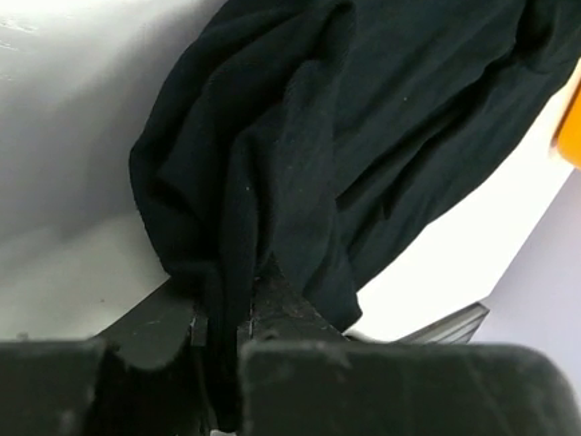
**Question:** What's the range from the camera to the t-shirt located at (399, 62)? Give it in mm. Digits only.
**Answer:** 195

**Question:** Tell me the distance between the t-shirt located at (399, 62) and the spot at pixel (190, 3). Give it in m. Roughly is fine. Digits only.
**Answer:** 0.09

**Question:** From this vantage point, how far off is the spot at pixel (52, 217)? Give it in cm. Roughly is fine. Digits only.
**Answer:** 14

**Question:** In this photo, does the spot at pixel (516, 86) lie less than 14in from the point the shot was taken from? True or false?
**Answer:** true

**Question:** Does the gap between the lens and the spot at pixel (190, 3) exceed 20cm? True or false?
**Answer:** false

